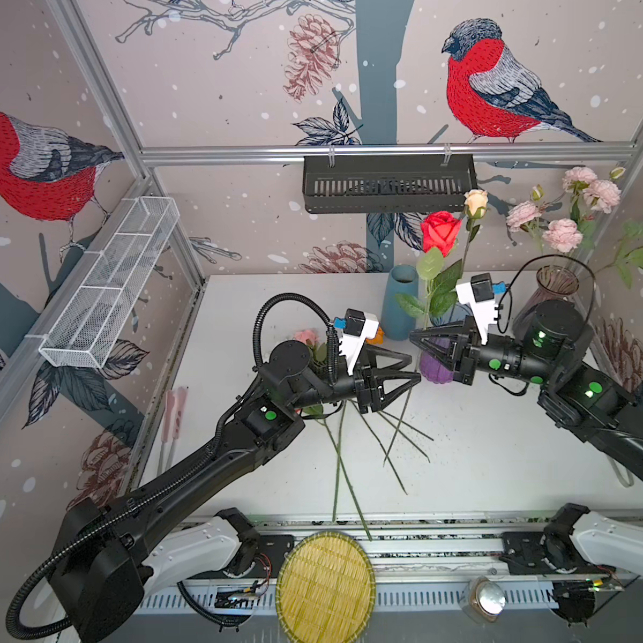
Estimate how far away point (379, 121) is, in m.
0.94
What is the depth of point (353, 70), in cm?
86.2
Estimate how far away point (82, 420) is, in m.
0.78
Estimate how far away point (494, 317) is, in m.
0.55
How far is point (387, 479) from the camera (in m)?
0.84
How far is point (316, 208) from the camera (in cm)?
94.6
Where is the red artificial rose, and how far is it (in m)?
(636, 249), 0.814 m
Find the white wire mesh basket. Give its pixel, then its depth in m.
(82, 341), 0.702 m
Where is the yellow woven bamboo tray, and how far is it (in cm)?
(326, 588), 70.4 cm
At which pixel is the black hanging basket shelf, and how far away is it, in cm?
(372, 181), 110.3 cm
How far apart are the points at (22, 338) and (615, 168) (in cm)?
123.7
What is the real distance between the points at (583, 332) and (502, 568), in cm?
53.4
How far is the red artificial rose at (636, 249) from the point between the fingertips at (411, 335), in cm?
56.7
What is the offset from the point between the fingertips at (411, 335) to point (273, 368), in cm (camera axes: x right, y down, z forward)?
-19.4, 4.0, -7.3
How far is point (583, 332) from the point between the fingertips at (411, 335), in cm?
23.2
